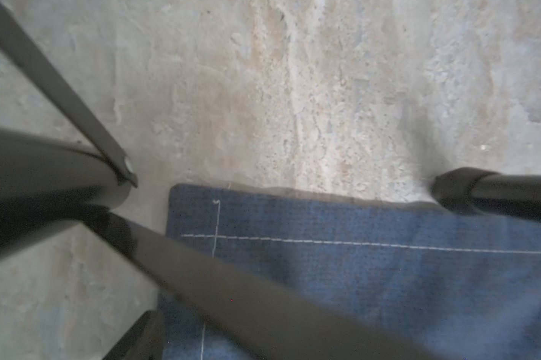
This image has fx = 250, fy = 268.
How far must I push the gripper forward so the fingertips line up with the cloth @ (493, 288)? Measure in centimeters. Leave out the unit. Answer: 1.8
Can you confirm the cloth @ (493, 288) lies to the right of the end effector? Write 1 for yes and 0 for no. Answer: 1
